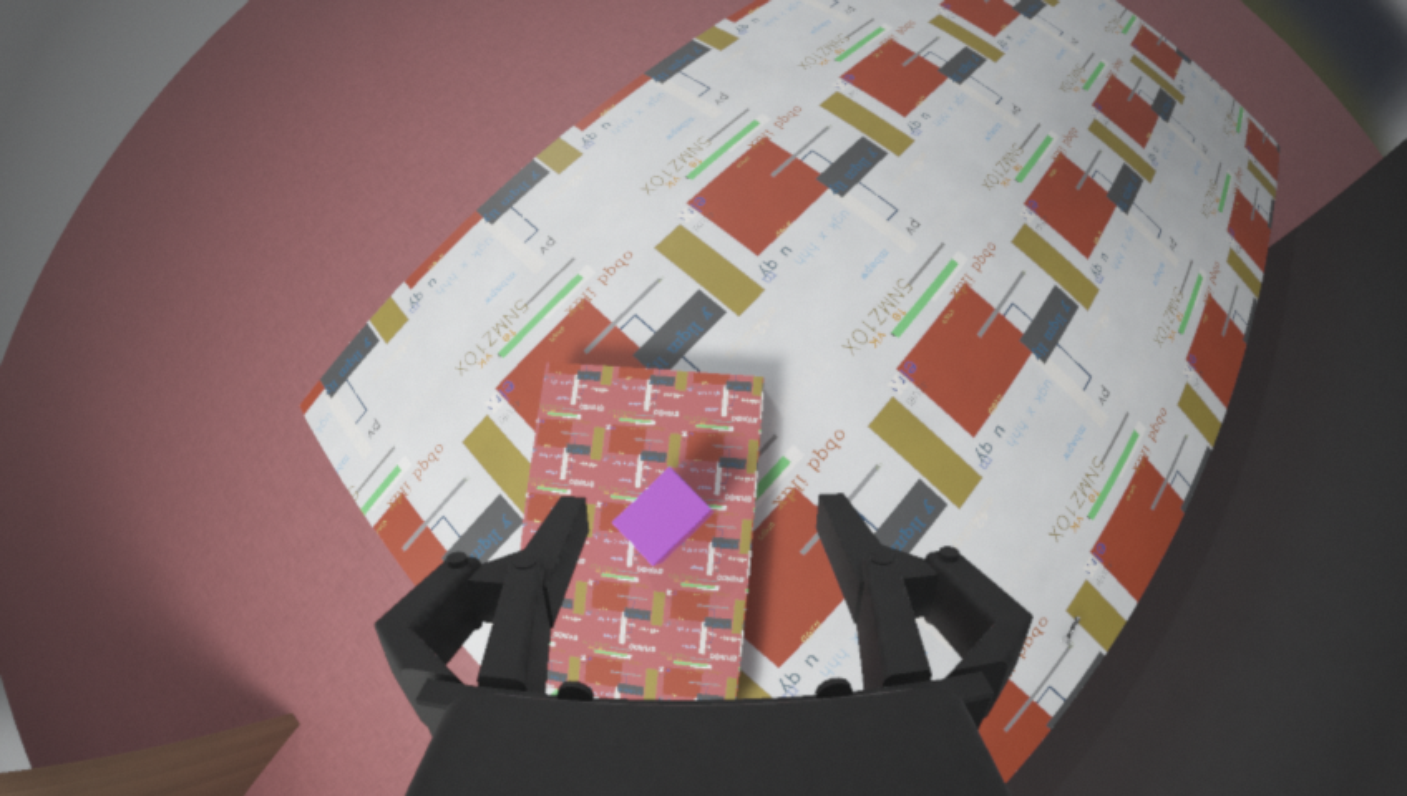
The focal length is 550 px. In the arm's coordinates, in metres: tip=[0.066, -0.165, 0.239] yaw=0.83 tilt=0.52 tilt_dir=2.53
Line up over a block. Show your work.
Block: pixel (662, 518)
Going straight down, the gripper lands at: (727, 530)
Gap right in the picture ≈ -0.039 m
Gap up in the picture ≈ 0.007 m
Picture right, in the arm's axes = (cos(yaw), sin(yaw)) = (cos(0.83), sin(0.83)) = (0.675, 0.738)
Picture up, in the arm's axes = (-sin(yaw), cos(yaw)) = (-0.738, 0.675)
Move = gap right × picture right + gap up × picture up = -0.039 × (0.675, 0.738) + 0.007 × (-0.738, 0.675) = (-0.031, -0.024) m
Goal = tip + move = (0.066, -0.165) + (-0.031, -0.024) = (0.035, -0.189) m
Distance to move = √((-0.031)² + (-0.024)²) = 0.039 m
Lined up already (within 0.02 m)? 0.039 ≥ 0.02, so no
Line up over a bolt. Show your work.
Bolt: pixel (1069, 634)
Going straight down, the gripper lands at: (727, 530)
Gap right in the picture ≈ 0.278 m
Gap up in the picture ≈ -0.106 m
Picture right, in the arm's axes = (cos(yaw), sin(yaw)) = (cos(0.83), sin(0.83)) = (0.675, 0.738)
Picture up, in the arm's axes = (-sin(yaw), cos(yaw)) = (-0.738, 0.675)
Move = gap right × picture right + gap up × picture up = 0.278 × (0.675, 0.738) + (-0.106) × (-0.738, 0.675) = (0.266, 0.134) m
Goal = tip + move = (0.066, -0.165) + (0.266, 0.134) = (0.332, -0.031) m
Distance to move = √(0.266² + 0.134²) = 0.298 m
Lined up already (within 0.02 m)? 0.298 ≥ 0.02, so no
